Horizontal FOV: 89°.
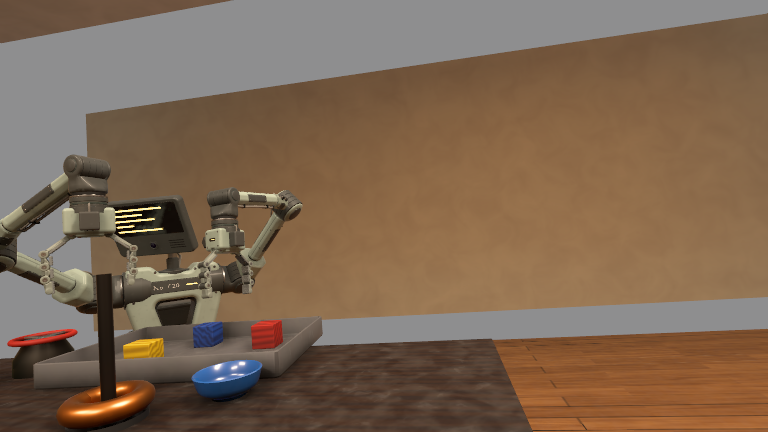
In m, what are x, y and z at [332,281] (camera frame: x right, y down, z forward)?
(-0.675, 0.858, 5.143)

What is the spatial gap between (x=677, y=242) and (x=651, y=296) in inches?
27.16

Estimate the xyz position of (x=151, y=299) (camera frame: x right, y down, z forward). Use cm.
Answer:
(-73.5, 26.4, 124.1)

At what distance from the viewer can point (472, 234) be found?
4.89 m

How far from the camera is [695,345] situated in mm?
2957

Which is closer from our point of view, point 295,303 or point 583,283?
point 583,283

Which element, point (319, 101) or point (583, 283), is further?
point (319, 101)

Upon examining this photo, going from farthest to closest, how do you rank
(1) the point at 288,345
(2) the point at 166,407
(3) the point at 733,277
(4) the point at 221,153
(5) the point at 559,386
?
(4) the point at 221,153 → (3) the point at 733,277 → (5) the point at 559,386 → (1) the point at 288,345 → (2) the point at 166,407

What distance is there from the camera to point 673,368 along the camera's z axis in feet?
8.36

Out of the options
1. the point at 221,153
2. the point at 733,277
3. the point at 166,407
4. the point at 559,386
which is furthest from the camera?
the point at 221,153

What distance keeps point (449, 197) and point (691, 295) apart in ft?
9.70

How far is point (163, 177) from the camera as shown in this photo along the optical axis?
5.60m

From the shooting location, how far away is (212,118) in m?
5.52

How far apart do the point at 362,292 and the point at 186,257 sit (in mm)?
2548

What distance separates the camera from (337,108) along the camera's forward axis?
5239mm

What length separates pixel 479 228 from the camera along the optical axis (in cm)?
488.2

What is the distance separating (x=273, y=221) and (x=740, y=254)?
17.678 ft

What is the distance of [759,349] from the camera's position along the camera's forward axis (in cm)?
276.4

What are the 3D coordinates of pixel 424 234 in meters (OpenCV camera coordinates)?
(0.514, 0.235, 4.984)

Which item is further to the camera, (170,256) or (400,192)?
(400,192)

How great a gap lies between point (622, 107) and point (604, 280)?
2.07 metres

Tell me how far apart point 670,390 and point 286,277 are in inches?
165.61

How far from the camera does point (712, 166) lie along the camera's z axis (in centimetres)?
450.8
